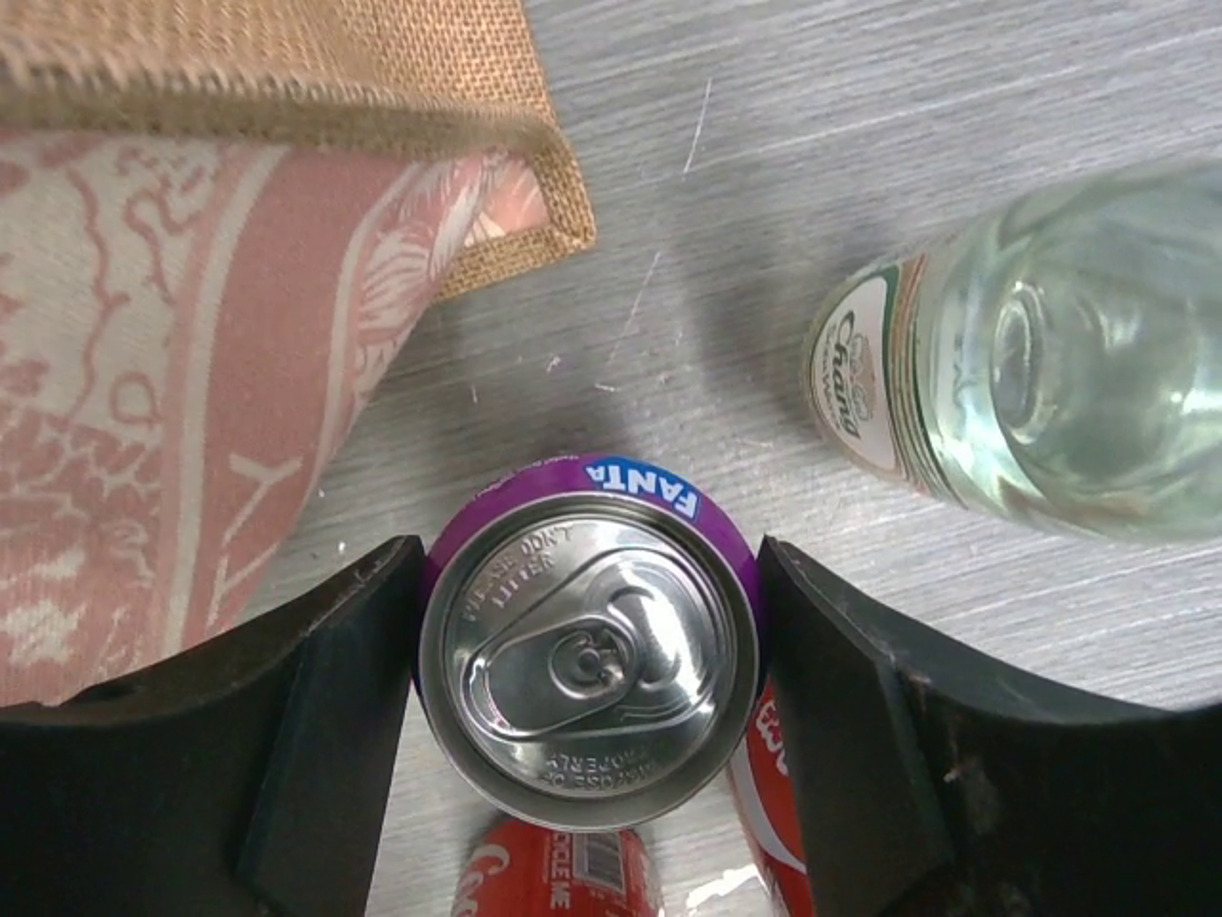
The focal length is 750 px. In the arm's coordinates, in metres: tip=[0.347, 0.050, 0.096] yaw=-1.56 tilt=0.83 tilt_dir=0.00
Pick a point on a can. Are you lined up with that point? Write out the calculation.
Can: at (583, 660)
Spot straight below the gripper: (589, 556)
Gap right in the picture: about -0.001 m
Gap up in the picture: about -0.013 m
Picture right, in the arm's axes = (cos(yaw), sin(yaw)) = (cos(-1.56), sin(-1.56)) = (0.011, -1.000)
Picture up, in the arm's axes = (-sin(yaw), cos(yaw)) = (1.000, 0.011)
Move = gap right * picture right + gap up * picture up = -0.001 * (0.011, -1.000) + (-0.013) * (1.000, 0.011) = (-0.013, 0.001) m
Target = tip + move = (0.347, 0.050) + (-0.013, 0.001) = (0.334, 0.051) m
Length of the move = sqrt((-0.013)^2 + 0.001^2) = 0.013 m
Lined up (within 0.02 m)? 0.013 < 0.02, so yes
